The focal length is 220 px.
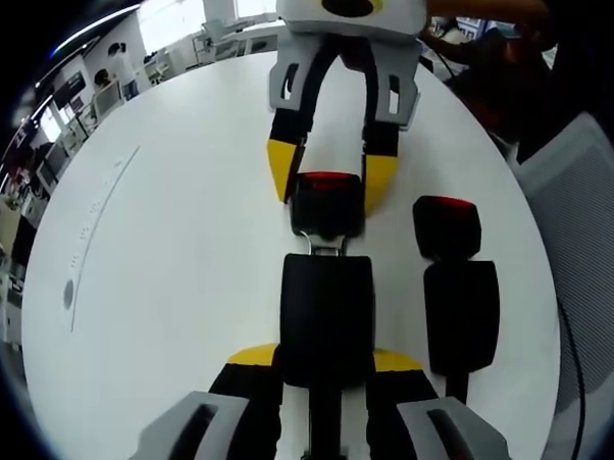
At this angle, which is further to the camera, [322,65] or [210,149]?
[210,149]

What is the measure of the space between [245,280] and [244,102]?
27.1 centimetres

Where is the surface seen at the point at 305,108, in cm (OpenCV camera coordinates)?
(-0.2, -8.6, 13.6)

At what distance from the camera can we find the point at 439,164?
195 mm

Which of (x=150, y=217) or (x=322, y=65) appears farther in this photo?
(x=150, y=217)

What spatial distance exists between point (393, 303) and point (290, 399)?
0.311 feet

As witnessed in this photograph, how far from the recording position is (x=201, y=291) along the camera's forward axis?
14.4cm

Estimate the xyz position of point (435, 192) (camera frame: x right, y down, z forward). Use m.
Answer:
(0.120, -0.038, 0.176)

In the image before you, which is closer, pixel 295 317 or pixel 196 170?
pixel 295 317

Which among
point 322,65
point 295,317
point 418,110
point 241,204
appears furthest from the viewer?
point 418,110

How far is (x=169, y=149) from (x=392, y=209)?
0.28 m

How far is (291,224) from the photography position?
153 mm

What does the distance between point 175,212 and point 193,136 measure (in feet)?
0.43

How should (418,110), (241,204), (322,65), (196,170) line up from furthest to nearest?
1. (418,110)
2. (196,170)
3. (241,204)
4. (322,65)

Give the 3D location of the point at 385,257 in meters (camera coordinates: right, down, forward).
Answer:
(0.057, 0.020, 0.149)

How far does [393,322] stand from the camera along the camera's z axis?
12.6 cm

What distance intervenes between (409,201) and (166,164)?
0.28 m

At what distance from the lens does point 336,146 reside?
0.21 meters

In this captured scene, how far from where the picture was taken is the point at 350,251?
0.15 metres

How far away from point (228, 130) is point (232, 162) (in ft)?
0.23

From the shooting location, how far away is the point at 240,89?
1.022 feet

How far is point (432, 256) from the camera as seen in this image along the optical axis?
13.8 cm

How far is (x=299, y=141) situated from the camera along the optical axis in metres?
0.14
